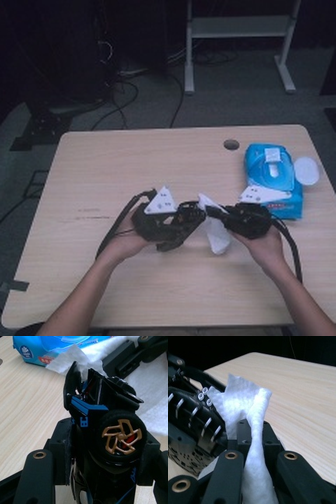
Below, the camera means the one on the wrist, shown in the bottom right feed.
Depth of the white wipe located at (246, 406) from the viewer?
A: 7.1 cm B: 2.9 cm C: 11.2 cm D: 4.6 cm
C
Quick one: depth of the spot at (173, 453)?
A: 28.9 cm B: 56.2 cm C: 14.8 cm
C
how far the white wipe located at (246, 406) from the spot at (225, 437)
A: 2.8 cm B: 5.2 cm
A
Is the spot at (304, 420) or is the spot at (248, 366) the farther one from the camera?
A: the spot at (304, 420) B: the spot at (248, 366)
B
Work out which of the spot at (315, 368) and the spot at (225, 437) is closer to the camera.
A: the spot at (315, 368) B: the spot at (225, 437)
B
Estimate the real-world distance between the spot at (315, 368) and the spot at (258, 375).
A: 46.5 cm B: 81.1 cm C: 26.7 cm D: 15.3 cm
D
